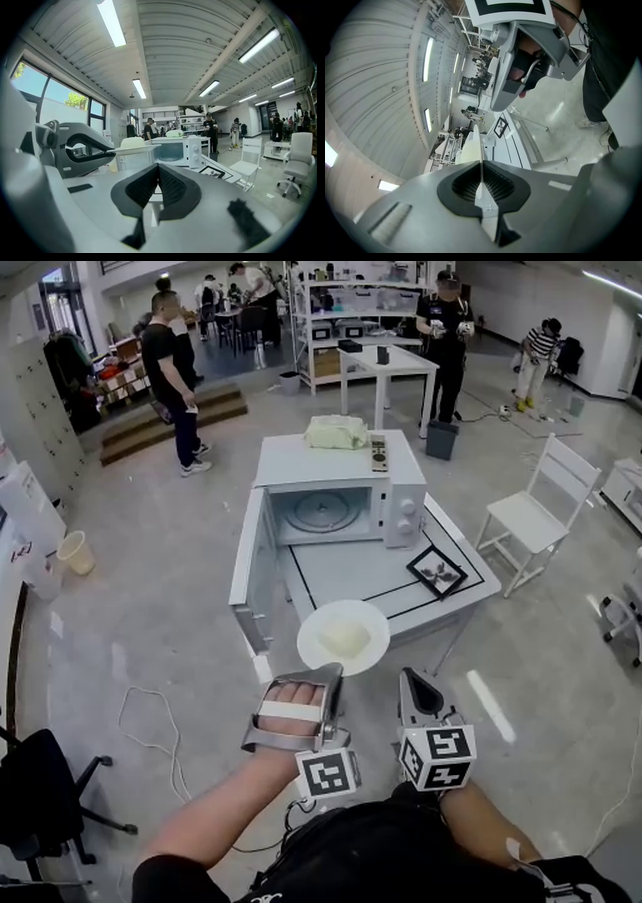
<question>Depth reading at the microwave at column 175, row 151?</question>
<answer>about 0.62 metres</answer>
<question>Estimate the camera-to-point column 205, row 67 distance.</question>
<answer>about 1.63 metres</answer>
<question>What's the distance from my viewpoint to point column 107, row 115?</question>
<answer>about 2.90 metres</answer>
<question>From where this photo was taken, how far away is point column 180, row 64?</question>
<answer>about 1.61 metres</answer>
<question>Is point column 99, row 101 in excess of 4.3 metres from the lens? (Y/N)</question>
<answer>N</answer>
